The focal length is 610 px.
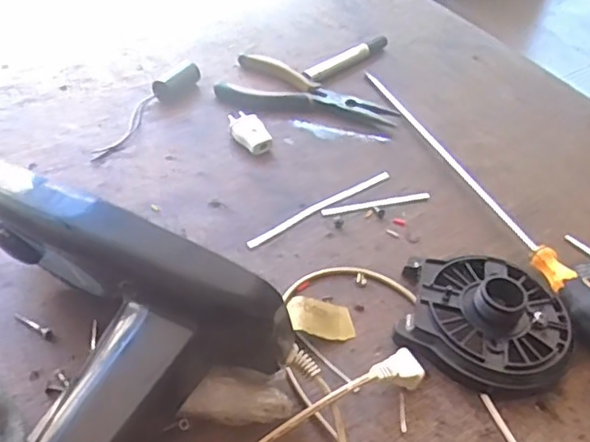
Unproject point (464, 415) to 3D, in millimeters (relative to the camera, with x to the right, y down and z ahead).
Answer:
(115, 133, 414)

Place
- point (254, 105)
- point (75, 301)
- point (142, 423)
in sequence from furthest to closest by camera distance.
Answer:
point (254, 105), point (75, 301), point (142, 423)

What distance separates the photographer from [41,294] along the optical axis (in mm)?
448

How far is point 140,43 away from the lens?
70.2cm

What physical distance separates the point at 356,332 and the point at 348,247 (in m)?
0.085

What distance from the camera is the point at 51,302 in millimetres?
444

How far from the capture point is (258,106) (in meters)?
0.624

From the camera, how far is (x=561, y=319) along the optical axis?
45.2cm

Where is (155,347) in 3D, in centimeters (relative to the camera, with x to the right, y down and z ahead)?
(-7.9, 7.2, 34.5)

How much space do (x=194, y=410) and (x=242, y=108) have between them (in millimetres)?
339

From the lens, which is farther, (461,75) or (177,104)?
(461,75)

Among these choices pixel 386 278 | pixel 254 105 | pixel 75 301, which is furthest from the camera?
pixel 254 105

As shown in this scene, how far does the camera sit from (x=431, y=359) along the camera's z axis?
43.0 cm

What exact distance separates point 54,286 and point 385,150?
33.1cm

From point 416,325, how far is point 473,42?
462mm

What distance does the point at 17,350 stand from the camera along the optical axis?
1.375 ft

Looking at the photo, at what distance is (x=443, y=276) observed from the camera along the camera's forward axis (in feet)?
1.546

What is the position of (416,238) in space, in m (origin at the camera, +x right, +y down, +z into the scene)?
(0.105, 0.015, 0.525)

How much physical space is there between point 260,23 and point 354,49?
0.134 m

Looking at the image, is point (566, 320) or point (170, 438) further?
point (566, 320)

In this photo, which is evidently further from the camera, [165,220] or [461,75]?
[461,75]

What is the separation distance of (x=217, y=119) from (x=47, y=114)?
16.6 cm

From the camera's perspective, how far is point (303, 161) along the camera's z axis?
58.4 centimetres
